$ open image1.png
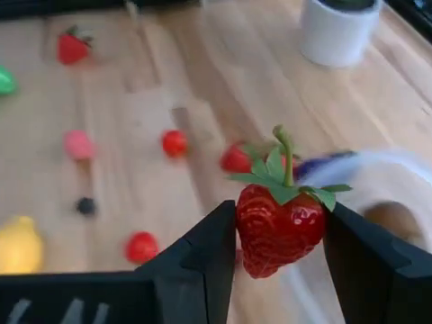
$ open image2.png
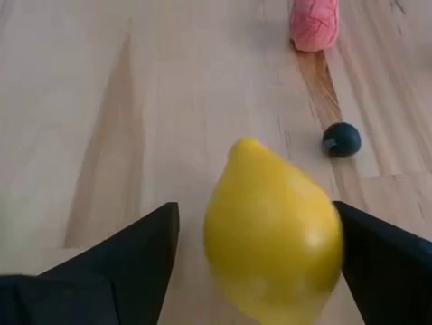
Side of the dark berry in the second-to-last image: left.
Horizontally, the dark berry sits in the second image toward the right.
